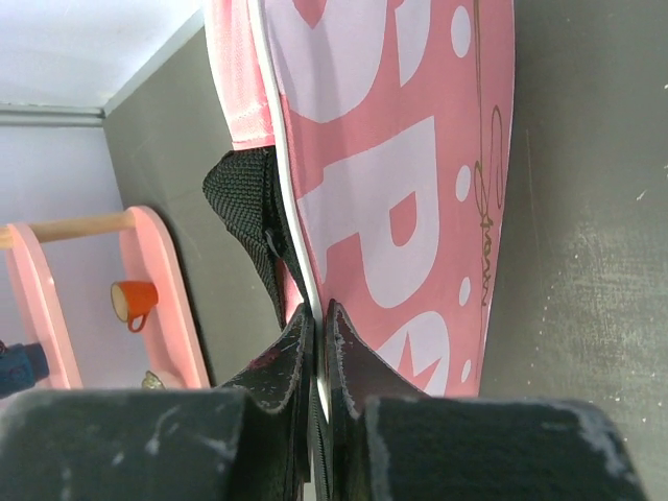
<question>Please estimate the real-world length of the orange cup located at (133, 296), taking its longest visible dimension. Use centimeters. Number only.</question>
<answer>8.4</answer>
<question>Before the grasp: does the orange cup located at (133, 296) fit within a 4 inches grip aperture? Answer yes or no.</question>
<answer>yes</answer>
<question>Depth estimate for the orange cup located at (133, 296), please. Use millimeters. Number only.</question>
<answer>632</answer>
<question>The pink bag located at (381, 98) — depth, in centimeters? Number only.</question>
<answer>15.5</answer>
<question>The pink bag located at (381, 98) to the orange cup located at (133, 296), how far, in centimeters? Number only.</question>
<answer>59.4</answer>
